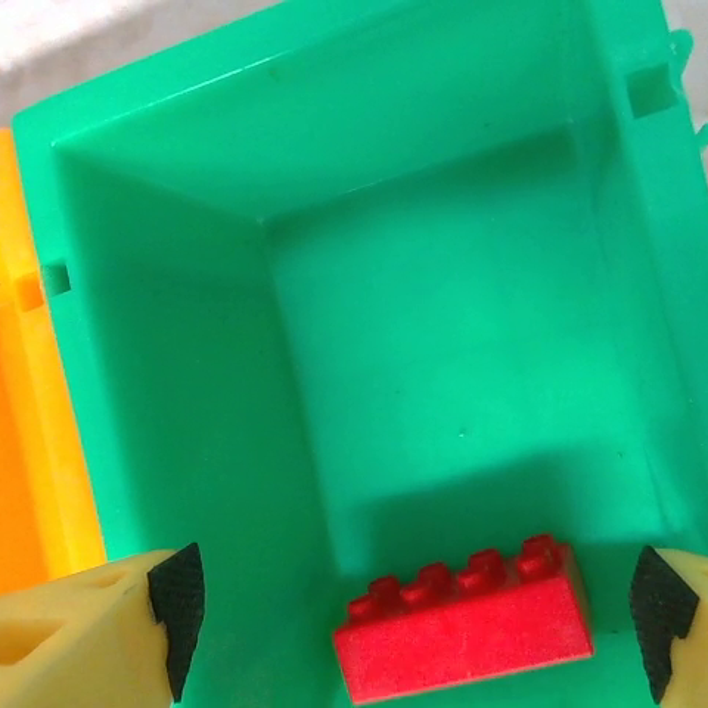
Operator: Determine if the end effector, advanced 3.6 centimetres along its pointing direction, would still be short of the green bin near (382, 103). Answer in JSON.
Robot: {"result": true}
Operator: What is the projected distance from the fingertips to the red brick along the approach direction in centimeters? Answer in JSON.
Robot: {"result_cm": 3.1}
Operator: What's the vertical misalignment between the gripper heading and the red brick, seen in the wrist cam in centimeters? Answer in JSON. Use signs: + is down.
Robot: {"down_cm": 5.2}
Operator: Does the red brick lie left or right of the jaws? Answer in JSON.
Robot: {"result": "right"}
